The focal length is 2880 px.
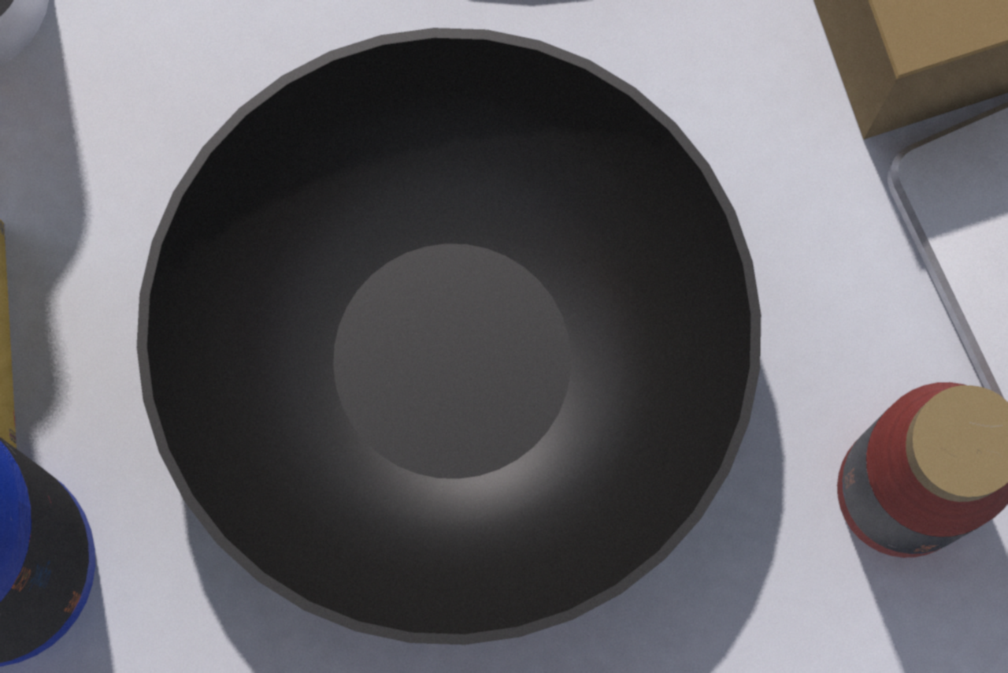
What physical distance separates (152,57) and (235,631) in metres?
0.18

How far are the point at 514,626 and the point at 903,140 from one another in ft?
0.68

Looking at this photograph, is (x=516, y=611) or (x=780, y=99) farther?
(x=780, y=99)

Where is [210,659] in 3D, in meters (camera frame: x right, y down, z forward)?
(-0.089, 0.099, 0.877)

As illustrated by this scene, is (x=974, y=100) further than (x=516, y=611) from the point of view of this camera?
Yes

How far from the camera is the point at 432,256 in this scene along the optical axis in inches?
35.17

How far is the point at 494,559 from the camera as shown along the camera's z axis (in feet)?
2.83

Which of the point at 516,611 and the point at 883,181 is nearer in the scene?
the point at 516,611

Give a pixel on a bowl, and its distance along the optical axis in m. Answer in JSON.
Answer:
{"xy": [449, 336], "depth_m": 0.889}

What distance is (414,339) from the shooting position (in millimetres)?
889

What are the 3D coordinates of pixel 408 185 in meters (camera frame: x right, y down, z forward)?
(-0.030, -0.047, 0.890)

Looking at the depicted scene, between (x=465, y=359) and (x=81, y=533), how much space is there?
0.13m

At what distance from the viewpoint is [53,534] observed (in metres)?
0.80

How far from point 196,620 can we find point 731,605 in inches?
6.45

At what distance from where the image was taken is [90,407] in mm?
890

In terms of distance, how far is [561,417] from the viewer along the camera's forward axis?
88.5 centimetres

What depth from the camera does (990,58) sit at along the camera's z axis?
0.84 metres

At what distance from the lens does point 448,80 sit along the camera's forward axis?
866mm
